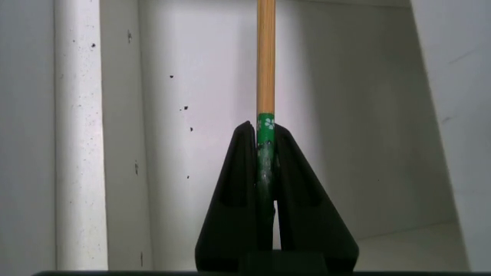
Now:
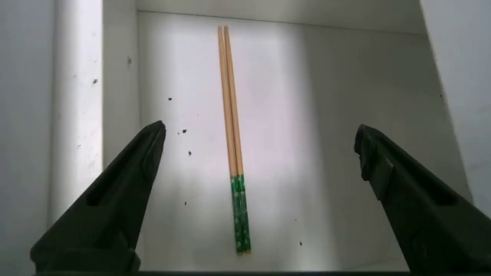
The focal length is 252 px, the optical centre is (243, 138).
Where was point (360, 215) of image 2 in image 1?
[362, 190]
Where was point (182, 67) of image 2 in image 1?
[183, 45]
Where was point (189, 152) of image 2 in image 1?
[191, 128]
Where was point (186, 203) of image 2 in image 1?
[188, 177]
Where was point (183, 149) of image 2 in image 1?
[185, 125]
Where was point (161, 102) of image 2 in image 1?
[162, 80]
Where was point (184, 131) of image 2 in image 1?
[186, 108]
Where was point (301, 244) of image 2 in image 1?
hidden
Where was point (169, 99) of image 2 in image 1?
[171, 76]
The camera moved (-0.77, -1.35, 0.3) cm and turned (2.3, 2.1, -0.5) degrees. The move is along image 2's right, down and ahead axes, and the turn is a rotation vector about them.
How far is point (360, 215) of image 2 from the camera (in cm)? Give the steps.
In image 1: (362, 190)
Lens distortion: small
Corrected for the turn = (362, 190) rotated by (-2.3, -2.1, 0.5) degrees = (351, 201)
Shift in y = 201 - 215 = -14 px
Pixels from centre = 201 - 138 = 63 px
Depth = (focal length · move down - pixels from centre · move ahead) / shift = (252 · (-1.35) - 63 · 0.3) / (-14) = (-340.2 - 18.9) / (-14) = -359.1 / (-14) = 25.7 cm
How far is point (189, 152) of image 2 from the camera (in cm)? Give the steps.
In image 1: (191, 128)
Lens distortion: small
Corrected for the turn = (191, 128) rotated by (-2.3, -2.1, 0.5) degrees = (181, 138)
Shift in y = 138 - 152 = -14 px
Pixels from centre = 138 - 138 = 0 px
Depth = (focal length · move down - pixels from centre · move ahead) / shift = (252 · (-1.35) - 0 · 0.3) / (-14) = (-340.2 - 0) / (-14) = -340.2 / (-14) = 24.3 cm
